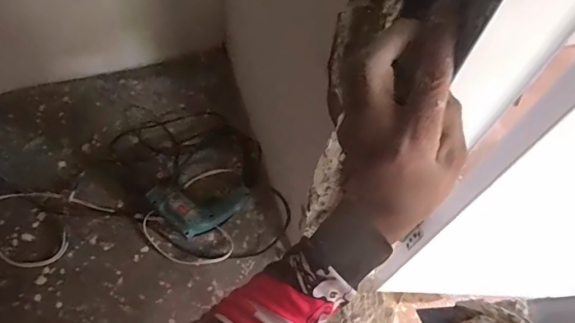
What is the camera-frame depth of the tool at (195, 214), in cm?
92.0
